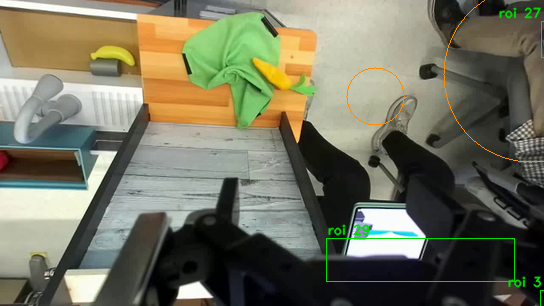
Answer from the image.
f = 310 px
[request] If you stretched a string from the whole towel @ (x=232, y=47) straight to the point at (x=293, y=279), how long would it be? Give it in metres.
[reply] 0.631
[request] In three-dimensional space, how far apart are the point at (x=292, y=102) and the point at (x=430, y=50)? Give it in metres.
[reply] 0.842
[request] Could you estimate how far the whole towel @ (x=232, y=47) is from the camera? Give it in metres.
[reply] 0.648
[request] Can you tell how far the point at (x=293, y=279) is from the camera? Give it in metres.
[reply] 0.077
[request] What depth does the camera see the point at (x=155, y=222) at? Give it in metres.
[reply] 0.112
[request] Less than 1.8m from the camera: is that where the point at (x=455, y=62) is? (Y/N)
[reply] Y
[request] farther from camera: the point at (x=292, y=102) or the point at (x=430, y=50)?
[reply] point at (x=430, y=50)
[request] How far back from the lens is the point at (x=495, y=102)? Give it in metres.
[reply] 1.267
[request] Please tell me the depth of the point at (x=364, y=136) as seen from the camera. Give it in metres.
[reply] 1.444
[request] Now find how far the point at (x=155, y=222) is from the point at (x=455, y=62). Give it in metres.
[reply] 1.498
